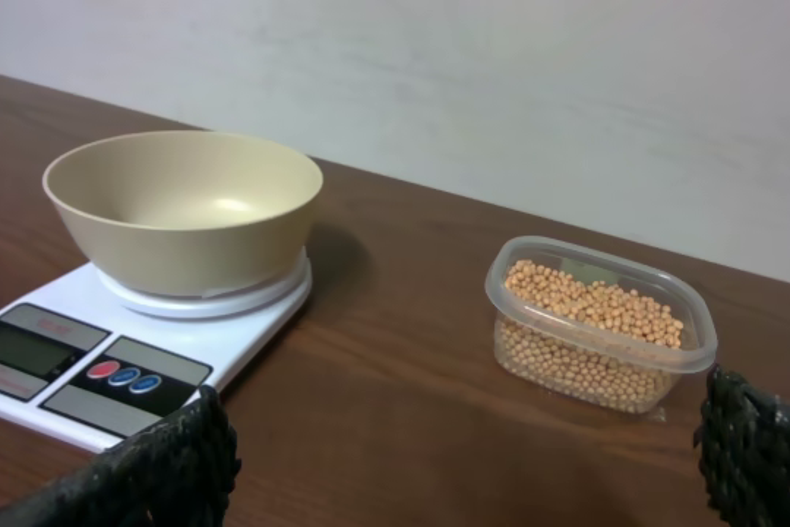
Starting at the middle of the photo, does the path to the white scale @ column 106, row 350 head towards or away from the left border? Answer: towards
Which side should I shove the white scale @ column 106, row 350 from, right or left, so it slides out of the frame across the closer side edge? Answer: right
